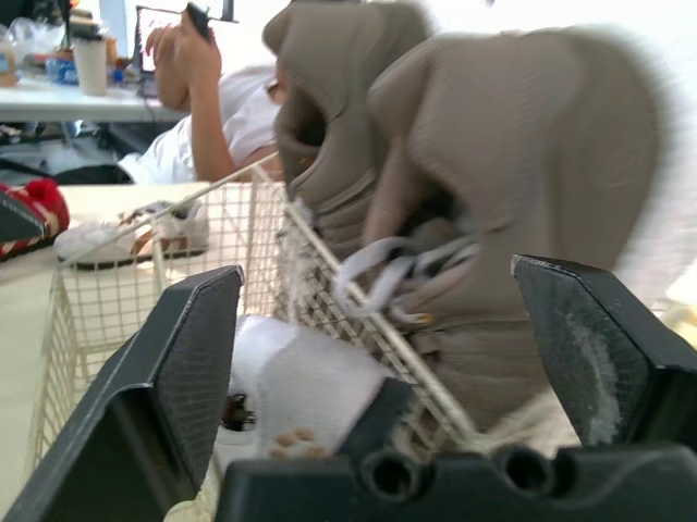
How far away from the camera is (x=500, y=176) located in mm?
112

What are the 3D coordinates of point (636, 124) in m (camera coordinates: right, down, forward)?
(0.074, -0.036, 0.108)

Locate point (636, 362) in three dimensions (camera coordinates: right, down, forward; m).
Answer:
(0.042, 0.015, 0.061)

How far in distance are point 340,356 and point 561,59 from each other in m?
0.104

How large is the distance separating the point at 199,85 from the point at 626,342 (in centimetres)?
98.6

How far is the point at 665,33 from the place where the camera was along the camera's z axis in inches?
4.20

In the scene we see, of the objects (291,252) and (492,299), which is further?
(291,252)

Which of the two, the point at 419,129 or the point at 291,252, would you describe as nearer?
the point at 419,129

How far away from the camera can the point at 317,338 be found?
0.139 meters

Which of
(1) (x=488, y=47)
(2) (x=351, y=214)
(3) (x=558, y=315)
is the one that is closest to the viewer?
(3) (x=558, y=315)

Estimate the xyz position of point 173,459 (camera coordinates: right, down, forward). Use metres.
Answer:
(-0.028, 0.031, 0.066)

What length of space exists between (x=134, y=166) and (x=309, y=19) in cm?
110.4

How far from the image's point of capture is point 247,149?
39.81 inches

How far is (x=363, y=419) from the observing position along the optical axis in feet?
0.403

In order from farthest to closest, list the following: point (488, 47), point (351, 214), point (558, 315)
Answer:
point (351, 214), point (488, 47), point (558, 315)

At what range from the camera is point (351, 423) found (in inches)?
4.91

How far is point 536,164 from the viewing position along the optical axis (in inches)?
4.32

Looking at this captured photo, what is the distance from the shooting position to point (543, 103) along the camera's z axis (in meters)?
0.108

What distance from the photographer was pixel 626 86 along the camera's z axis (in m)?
0.106

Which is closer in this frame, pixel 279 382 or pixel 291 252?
pixel 279 382

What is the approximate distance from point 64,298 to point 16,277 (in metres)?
0.195

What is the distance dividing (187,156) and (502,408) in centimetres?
105.8

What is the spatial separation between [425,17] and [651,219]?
129 mm
